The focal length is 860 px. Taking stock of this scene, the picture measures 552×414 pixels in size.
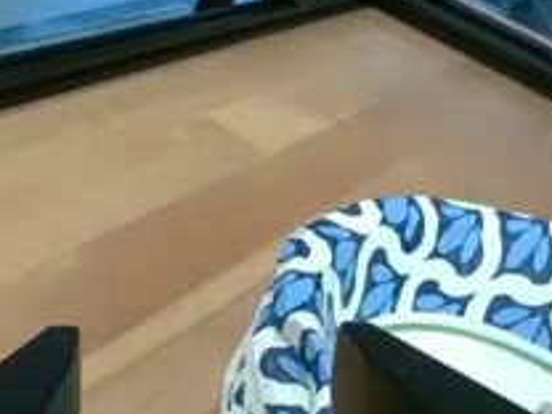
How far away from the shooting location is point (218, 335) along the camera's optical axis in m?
0.358

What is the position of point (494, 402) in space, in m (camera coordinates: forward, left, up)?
(0.086, -0.020, -0.019)

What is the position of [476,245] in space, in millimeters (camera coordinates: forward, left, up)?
(328, -71, -14)

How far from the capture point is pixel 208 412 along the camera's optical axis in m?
0.319

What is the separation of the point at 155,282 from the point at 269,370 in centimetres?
15.1

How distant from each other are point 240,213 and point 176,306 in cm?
9.2

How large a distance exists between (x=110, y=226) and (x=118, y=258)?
0.022m

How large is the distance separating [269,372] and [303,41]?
1.607 ft

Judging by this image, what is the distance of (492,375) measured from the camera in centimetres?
32.3

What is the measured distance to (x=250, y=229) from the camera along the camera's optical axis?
0.434m

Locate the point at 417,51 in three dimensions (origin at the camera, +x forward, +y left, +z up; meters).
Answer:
(0.763, -0.116, 0.132)

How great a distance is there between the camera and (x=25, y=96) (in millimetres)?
448

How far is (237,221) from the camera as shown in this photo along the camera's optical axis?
1.431 ft

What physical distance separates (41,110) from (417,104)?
0.309m

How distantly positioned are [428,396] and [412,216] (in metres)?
0.231

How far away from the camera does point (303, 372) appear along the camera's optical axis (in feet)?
0.758

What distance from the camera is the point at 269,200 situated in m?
0.466

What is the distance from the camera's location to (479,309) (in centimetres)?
33.2
